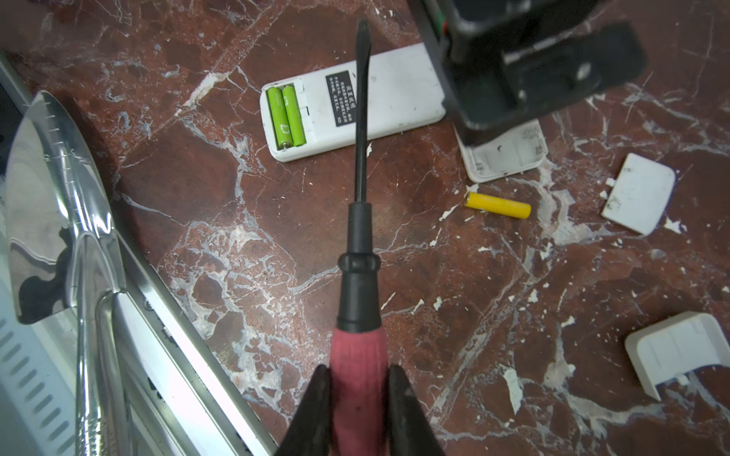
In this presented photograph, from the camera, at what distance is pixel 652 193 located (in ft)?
0.59

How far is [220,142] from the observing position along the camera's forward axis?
0.20m

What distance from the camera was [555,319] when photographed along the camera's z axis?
0.597 ft

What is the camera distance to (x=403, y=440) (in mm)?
62

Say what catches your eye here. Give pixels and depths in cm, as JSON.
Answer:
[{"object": "screwdriver", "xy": [357, 347], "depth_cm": 8.6}]

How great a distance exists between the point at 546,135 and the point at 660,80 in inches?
3.68

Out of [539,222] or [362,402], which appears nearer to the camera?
[362,402]

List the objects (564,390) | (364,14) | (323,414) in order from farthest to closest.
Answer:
(364,14) > (564,390) > (323,414)

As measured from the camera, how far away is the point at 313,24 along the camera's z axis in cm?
21.0

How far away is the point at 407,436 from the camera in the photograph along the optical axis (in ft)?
0.20

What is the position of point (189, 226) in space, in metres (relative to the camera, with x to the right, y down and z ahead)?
(-0.129, -0.002, 0.199)

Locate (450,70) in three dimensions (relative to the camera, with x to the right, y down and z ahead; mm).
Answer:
(34, -53, 91)

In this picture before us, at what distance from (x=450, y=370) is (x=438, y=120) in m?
0.17

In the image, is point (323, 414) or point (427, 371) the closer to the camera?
point (323, 414)

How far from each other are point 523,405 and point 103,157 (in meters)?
0.36

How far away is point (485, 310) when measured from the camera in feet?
0.60

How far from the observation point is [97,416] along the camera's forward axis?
0.533ft

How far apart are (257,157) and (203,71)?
8.4 centimetres
